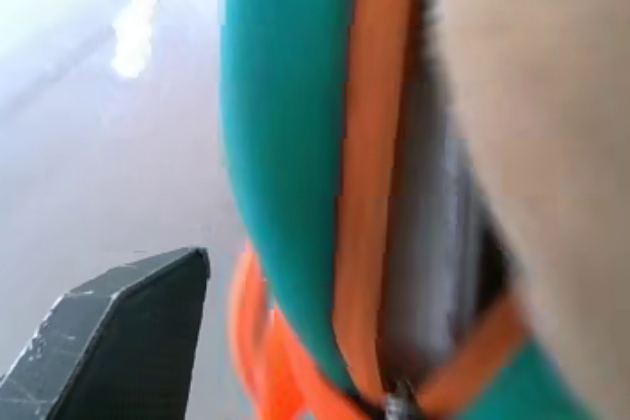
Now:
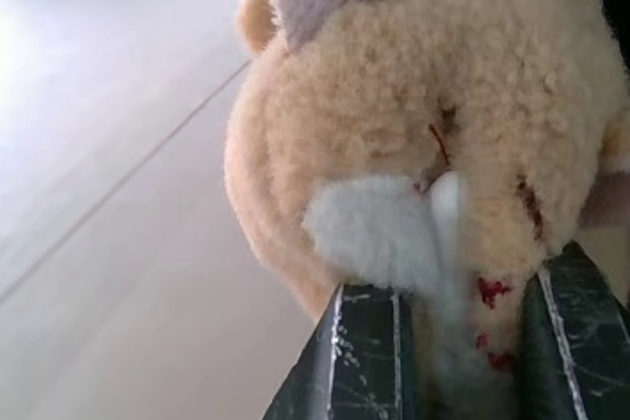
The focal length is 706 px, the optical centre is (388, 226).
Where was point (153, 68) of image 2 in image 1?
[2, 23]
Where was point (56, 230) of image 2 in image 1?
out of view
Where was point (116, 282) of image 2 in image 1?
out of view
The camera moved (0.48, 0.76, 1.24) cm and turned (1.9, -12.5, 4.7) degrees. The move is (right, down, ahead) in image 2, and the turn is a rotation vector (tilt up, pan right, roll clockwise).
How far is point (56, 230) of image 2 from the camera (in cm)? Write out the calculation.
Same point in image 1: out of view, so can't triangulate
Depth by eye ≈ 27.0 cm
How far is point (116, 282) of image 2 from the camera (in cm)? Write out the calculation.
Same point in image 1: out of view, so can't triangulate
Depth by eye ≈ 25.5 cm
